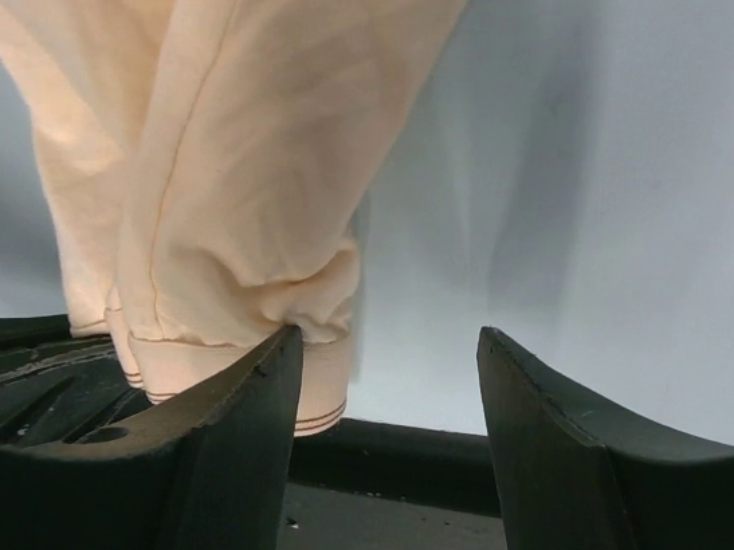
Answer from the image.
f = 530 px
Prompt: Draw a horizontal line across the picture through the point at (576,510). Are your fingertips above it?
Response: Yes.

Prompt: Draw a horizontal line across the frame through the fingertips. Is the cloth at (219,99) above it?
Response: Yes.

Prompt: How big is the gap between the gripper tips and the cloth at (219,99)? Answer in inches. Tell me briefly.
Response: About 3.0in straight-line.

